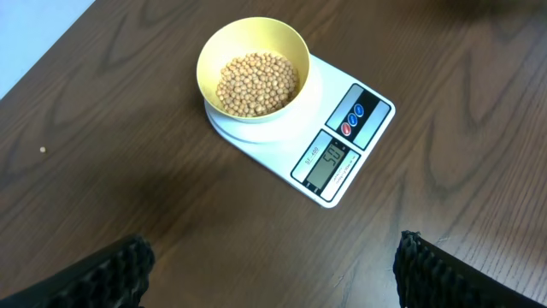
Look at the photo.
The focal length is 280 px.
### Where is the pale yellow-green bowl @ column 255, row 34 left-right relative to the gripper fingers, and how far (m)?
0.024 m to the left.

### Euclidean distance, fingertips → the white scale @ column 312, row 145 (m)?
0.232 m.

### how far forward along the tool axis is the pale yellow-green bowl @ column 255, row 34 relative to the finger tips
Use m.
0.274 m.

